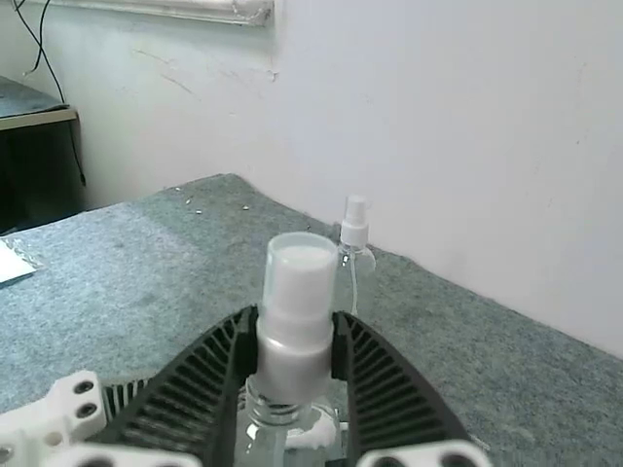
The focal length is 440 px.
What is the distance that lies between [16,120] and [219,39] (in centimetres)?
70.6

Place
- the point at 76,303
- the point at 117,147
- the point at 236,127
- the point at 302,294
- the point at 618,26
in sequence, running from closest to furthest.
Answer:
the point at 302,294 < the point at 618,26 < the point at 76,303 < the point at 236,127 < the point at 117,147

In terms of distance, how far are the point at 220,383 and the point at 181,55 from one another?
0.67m

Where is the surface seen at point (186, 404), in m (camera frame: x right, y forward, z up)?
(-0.025, 0.090, -0.035)

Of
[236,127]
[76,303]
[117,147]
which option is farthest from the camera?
[117,147]

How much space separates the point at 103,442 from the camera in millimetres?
77

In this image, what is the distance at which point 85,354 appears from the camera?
366mm

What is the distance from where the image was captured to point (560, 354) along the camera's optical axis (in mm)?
367

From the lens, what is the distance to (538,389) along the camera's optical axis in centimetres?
33.5

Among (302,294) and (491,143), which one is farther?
(491,143)

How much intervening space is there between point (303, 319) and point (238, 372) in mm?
21

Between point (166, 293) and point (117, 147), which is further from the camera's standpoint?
point (117, 147)

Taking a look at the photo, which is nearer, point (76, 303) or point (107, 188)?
point (76, 303)

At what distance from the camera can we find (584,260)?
369 mm

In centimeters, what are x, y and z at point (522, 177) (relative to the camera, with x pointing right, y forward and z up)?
(18.6, 38.4, 4.6)

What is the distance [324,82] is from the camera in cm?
50.1

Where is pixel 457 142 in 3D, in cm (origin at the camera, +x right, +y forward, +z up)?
(14.0, 41.5, 8.3)

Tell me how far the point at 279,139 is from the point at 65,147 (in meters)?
0.87

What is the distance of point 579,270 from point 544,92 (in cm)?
15.3

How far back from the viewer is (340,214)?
21.91 inches

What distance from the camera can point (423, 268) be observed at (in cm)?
48.9

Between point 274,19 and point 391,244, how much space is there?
0.983 feet

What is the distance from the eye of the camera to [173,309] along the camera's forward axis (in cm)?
40.9
